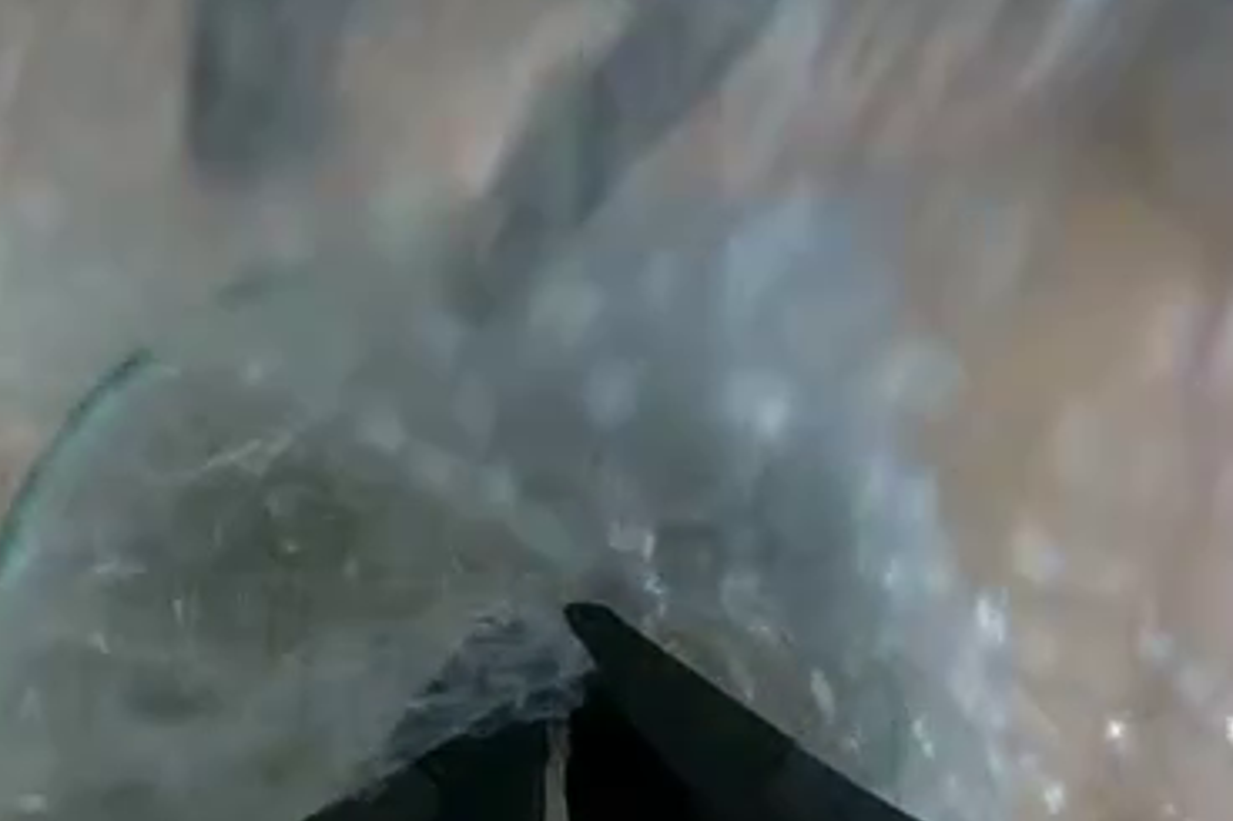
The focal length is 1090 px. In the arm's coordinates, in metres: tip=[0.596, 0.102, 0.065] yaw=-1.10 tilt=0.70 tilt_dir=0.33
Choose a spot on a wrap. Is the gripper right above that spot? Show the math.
Wrap: at (527, 631)
Spot straight below the gripper: (480, 744)
Gap right in the picture ≈ -0.007 m, ignoring height (the point only appears right of the landing spot because of the viewpoint)
Gap up in the picture ≈ 0.001 m
Picture right, in the arm's axes = (cos(yaw), sin(yaw)) = (cos(-1.10), sin(-1.10)) = (0.454, -0.891)
Picture up, in the arm's axes = (-sin(yaw), cos(yaw)) = (0.891, 0.454)
Move = gap right * picture right + gap up * picture up = -0.007 * (0.454, -0.891) + 0.001 * (0.891, 0.454) = (-0.002, 0.007) m
New position = tip + move = (0.596, 0.102) + (-0.002, 0.007) = (0.594, 0.109) m
Distance to move = sqrt((-0.002)^2 + 0.007^2) = 0.007 m
Lined up (within 0.02 m)? 0.007 < 0.02, so yes
